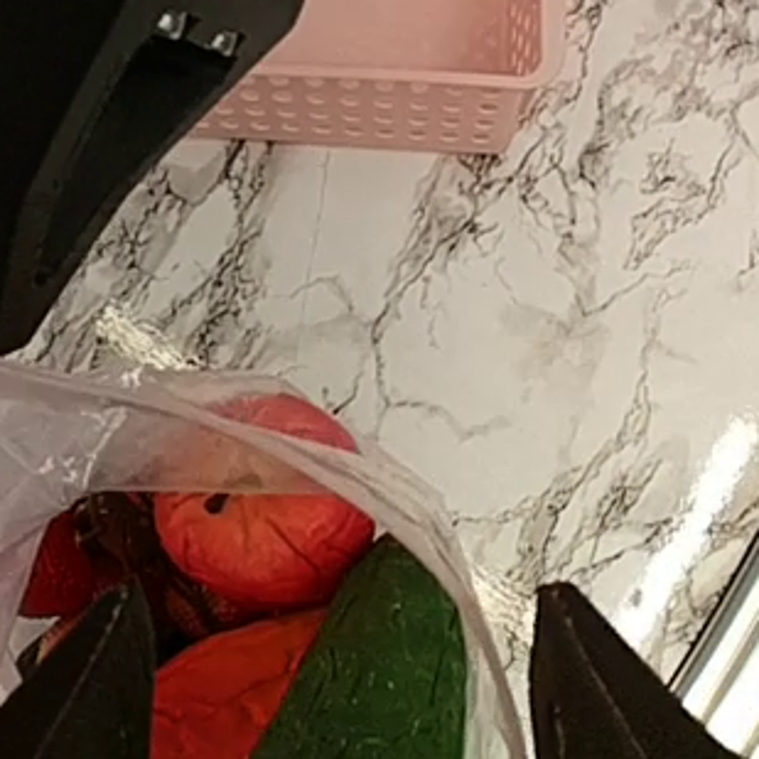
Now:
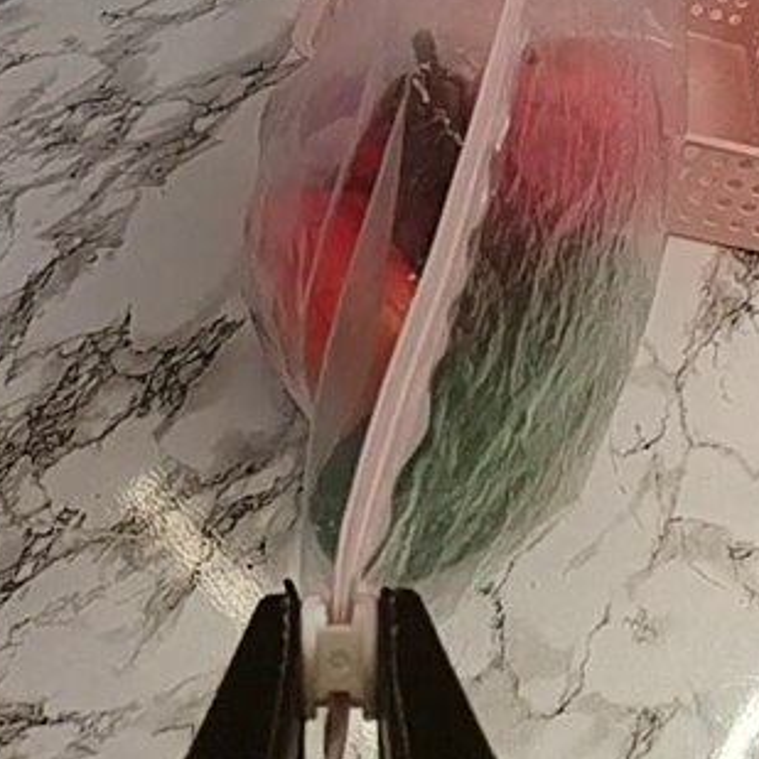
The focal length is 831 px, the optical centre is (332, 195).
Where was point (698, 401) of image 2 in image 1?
[400, 352]
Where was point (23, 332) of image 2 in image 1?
out of view
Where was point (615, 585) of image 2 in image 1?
hidden
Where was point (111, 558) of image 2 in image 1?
out of view
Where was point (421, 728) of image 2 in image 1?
on the gripper
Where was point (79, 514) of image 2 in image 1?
out of view
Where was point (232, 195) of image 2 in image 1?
out of view
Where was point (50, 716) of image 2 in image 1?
out of view
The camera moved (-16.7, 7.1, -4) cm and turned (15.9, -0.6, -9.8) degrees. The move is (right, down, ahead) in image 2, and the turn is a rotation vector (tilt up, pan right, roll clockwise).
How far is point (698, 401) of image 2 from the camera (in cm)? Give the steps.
Match in image 1: (400, 352)
Lens distortion: too large to triangulate
Estimated depth ≈ 37.4 cm
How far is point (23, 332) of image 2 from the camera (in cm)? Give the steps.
Match in image 1: out of view, so can't triangulate
Estimated depth ≈ 39.2 cm
